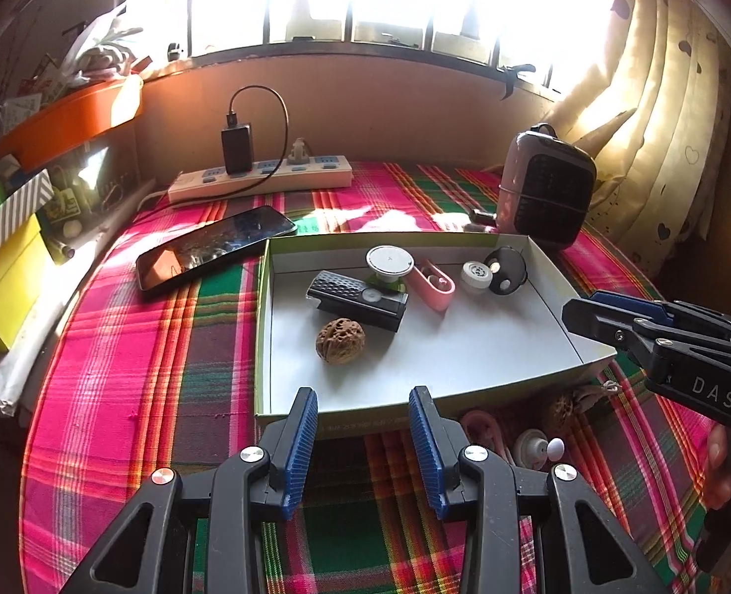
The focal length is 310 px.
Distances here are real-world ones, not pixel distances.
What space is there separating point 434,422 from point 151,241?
1.125ft

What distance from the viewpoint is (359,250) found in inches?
9.64

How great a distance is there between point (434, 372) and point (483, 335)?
0.05 m

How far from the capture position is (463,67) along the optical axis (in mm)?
418

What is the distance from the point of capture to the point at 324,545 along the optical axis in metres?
0.11

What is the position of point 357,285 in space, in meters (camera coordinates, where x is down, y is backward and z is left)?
(-0.008, -0.208, 0.006)

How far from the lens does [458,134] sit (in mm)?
507

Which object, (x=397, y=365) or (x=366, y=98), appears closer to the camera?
(x=397, y=365)

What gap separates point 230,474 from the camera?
6.5cm

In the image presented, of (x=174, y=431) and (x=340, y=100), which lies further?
(x=340, y=100)

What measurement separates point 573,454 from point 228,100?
630 millimetres

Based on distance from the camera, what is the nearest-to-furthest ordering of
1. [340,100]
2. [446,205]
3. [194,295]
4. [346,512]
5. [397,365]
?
[346,512] < [397,365] < [194,295] < [446,205] < [340,100]

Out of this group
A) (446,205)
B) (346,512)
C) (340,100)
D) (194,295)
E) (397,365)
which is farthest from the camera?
(340,100)

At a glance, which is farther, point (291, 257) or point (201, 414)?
point (291, 257)

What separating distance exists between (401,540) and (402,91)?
58.5 cm

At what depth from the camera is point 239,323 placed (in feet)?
0.68

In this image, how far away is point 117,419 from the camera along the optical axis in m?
0.14

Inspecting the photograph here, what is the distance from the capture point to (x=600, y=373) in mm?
194

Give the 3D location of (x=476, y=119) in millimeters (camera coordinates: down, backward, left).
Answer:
(-342, -488, -211)

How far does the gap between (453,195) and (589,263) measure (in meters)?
0.22

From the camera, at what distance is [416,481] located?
137mm

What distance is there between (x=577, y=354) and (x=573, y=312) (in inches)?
4.20

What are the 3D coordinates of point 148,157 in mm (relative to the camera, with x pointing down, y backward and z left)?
(-268, -420, 399)
